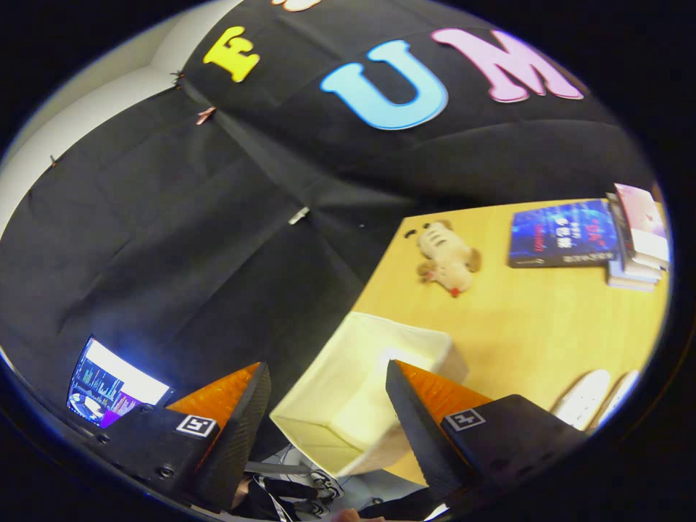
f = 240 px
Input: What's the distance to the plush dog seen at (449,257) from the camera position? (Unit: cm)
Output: 51.5 centimeters
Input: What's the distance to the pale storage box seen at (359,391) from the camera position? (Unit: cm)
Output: 42.1 centimeters
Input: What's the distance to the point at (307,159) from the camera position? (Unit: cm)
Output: 94.2 centimeters
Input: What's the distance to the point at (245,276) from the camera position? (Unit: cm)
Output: 84.7 centimeters
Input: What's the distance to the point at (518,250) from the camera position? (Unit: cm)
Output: 42.2 centimeters
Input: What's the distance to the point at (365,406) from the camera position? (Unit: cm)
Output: 38.3 centimeters
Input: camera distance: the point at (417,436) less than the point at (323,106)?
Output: yes
